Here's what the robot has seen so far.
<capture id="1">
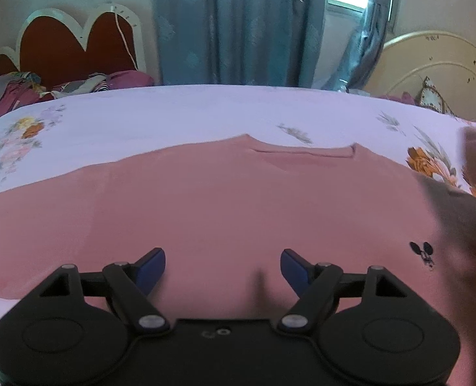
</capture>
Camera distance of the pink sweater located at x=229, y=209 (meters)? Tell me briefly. Roughly 0.243 m.
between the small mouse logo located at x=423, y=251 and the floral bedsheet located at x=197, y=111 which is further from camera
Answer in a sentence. The floral bedsheet is further away.
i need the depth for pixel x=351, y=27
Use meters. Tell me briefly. Approximately 0.982 m.
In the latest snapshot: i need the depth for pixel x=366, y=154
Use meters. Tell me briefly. 0.322 m or so.
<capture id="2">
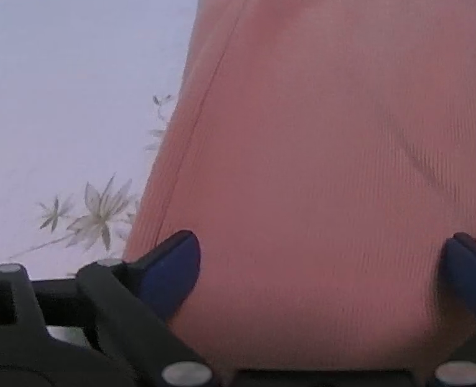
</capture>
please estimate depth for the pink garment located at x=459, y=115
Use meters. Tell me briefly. 0.177 m from the camera.
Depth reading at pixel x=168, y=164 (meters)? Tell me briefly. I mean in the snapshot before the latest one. 0.287 m, roughly.
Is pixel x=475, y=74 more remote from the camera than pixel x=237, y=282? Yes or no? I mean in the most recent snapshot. yes
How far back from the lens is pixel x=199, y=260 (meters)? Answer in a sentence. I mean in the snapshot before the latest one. It's 0.202 m away.
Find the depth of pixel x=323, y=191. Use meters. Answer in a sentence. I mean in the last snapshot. I'd say 0.166 m.
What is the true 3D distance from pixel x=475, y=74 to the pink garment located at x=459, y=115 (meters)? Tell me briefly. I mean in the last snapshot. ~0.029 m
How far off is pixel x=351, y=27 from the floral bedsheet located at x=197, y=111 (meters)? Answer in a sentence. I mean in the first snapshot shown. My estimate is 1.195 m.
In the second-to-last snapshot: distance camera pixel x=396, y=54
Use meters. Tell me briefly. About 0.981 m from the camera.
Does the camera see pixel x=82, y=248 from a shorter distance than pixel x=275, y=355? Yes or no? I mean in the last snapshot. no
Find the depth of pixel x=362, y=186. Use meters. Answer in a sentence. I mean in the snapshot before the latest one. I'd say 0.276 m.
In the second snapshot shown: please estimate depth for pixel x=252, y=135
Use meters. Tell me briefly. Looks like 0.191 m.
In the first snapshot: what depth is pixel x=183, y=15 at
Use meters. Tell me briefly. Depth: 0.924 m.
